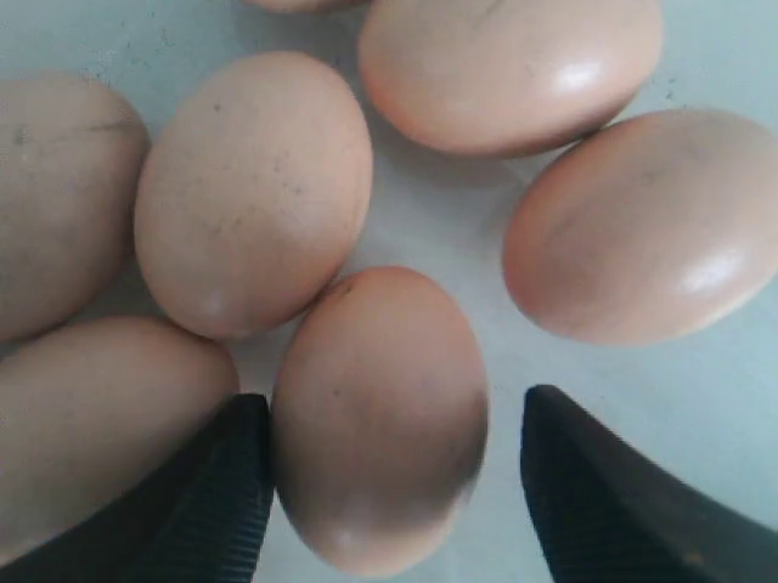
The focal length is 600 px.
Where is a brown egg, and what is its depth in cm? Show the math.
Pixel: (382, 400)
Edge pixels: (272, 422), (486, 422)
Span in the image = 486 - 272 = 214 px
Actual span ≈ 3.9 cm
Depth = focal length * actual span / span in the image = 600 * 3.9 / 214 = 10.9 cm
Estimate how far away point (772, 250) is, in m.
0.11
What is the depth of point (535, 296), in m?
0.12
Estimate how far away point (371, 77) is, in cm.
11.9
